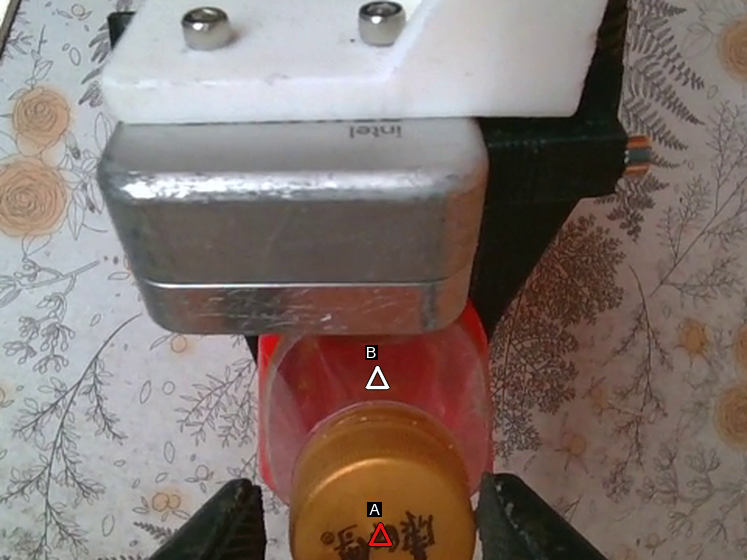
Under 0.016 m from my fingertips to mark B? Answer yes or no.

no

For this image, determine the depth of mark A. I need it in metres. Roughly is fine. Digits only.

0.09

